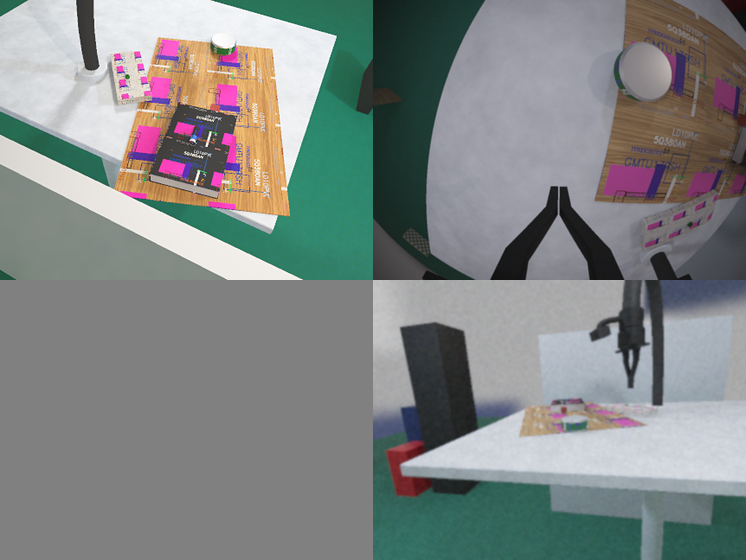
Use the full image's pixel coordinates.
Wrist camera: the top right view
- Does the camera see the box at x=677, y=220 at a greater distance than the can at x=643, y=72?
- yep
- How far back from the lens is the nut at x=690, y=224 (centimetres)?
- 26.3 centimetres
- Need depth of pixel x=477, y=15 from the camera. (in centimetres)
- 20.3 centimetres
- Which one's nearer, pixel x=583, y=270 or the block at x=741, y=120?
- the block at x=741, y=120
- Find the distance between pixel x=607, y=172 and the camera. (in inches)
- 10.4 inches
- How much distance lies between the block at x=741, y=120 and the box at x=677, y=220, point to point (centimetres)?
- 27.6 centimetres
